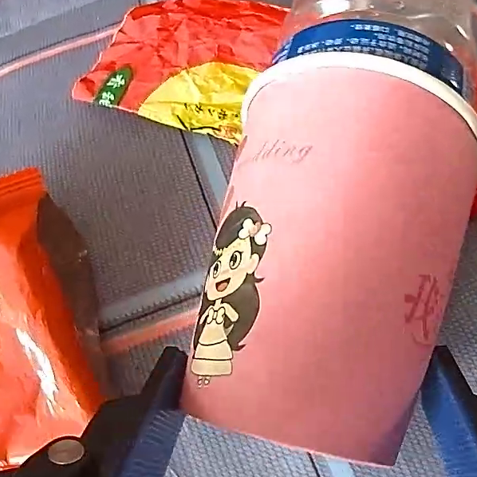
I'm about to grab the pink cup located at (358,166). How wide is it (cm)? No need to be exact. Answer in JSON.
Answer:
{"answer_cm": 5}
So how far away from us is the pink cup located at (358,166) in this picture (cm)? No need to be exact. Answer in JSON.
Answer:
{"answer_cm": 10}
